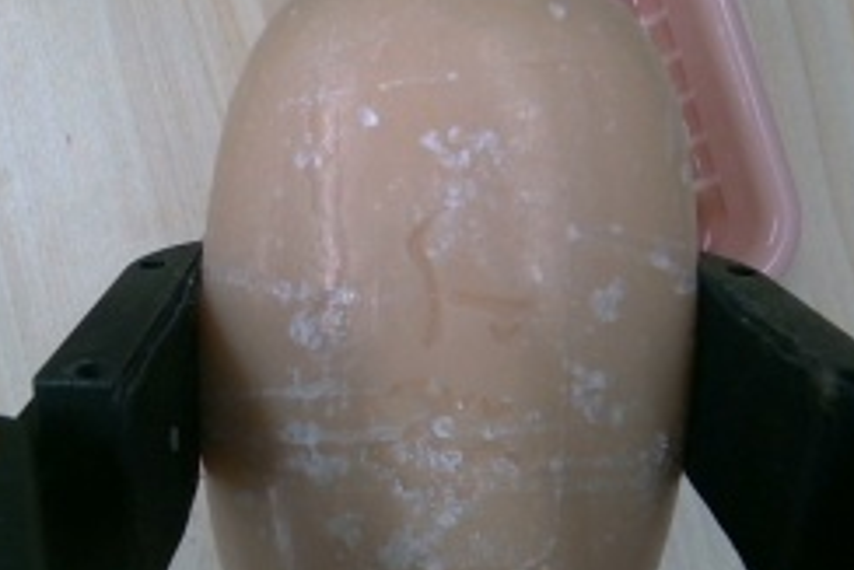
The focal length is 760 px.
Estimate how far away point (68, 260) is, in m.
0.191
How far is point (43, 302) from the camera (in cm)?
19.1
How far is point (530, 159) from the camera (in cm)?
7.2
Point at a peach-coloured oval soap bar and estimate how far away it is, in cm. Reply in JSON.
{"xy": [449, 281], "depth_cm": 7.2}
